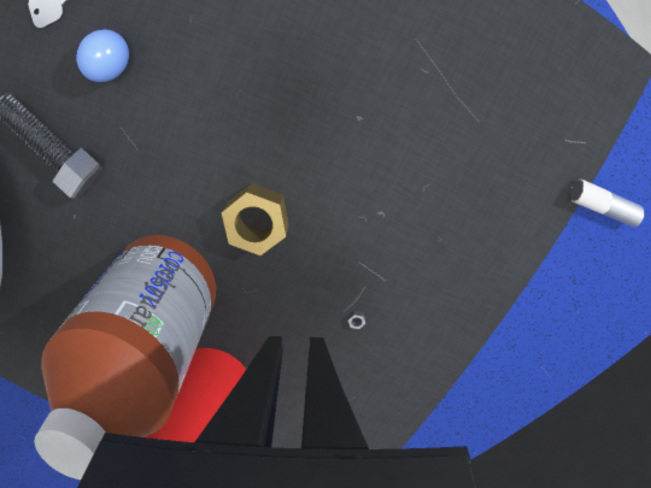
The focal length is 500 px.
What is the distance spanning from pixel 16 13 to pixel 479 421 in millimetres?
415

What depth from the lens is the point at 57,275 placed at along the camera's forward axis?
30.0cm

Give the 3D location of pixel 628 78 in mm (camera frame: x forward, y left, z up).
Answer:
(238, -175, 95)

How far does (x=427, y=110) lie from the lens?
0.828 ft

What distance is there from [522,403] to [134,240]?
0.29 meters

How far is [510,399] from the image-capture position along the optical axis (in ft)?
1.10

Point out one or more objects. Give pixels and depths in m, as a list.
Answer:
- bolt (48, 147): 0.244 m
- bottle (124, 351): 0.195 m
- key (57, 0): 0.224 m
- battery (606, 203): 0.256 m
- ball (103, 56): 0.217 m
- nut (251, 235): 0.275 m

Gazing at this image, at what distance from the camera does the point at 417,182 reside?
26.9cm

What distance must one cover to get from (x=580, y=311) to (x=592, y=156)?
108mm

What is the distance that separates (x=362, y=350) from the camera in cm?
31.7

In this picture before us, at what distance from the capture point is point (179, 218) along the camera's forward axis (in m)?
0.28

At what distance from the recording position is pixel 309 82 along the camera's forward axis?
0.813 feet

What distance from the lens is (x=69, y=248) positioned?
11.47 inches

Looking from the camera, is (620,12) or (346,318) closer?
(346,318)

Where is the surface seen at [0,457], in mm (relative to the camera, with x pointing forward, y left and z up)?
(393, 327, -215)

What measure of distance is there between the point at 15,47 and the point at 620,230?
388 millimetres
